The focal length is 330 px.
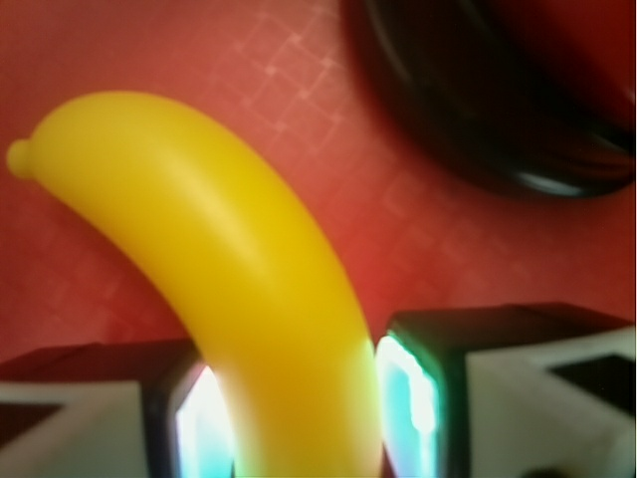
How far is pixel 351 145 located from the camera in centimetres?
8.3

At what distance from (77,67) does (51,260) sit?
0.166 ft

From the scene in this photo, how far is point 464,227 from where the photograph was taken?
0.277 feet

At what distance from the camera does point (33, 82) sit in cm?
7.8

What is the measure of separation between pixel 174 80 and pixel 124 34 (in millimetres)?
19

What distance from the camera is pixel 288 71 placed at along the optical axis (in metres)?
0.083

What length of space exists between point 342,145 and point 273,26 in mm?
36

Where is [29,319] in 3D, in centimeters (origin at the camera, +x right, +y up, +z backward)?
(-7.2, -2.0, -8.1)

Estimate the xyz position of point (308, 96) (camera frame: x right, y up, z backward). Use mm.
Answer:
(1, 38, -83)

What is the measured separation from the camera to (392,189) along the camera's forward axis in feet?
0.274

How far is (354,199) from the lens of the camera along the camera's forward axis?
0.083m

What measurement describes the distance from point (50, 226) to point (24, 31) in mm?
55

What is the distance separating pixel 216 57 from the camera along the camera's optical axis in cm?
8.1

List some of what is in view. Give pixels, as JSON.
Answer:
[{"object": "banana", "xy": [229, 250]}]

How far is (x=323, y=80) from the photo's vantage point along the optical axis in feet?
0.272
